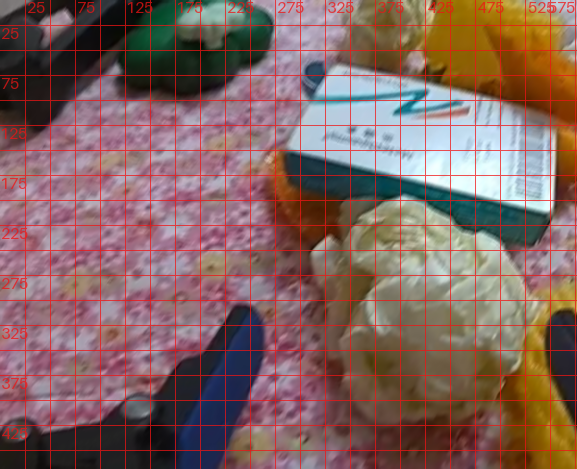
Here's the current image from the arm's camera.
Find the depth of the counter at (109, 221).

The depth is 19.6 centimeters.

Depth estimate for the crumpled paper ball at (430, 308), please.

Depth: 10.2 centimeters.

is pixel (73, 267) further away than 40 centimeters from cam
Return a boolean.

False

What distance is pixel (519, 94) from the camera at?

About 15.4 centimeters.

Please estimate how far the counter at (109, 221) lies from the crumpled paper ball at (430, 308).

I'd say 14.8 centimeters.

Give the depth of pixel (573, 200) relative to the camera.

The camera is 17.0 centimeters from pixel (573, 200).

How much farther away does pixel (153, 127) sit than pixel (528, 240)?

Close to 9.7 centimeters.

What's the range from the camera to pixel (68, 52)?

Roughly 23.9 centimeters from the viewpoint.

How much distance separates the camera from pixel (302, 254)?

17.4 centimeters.

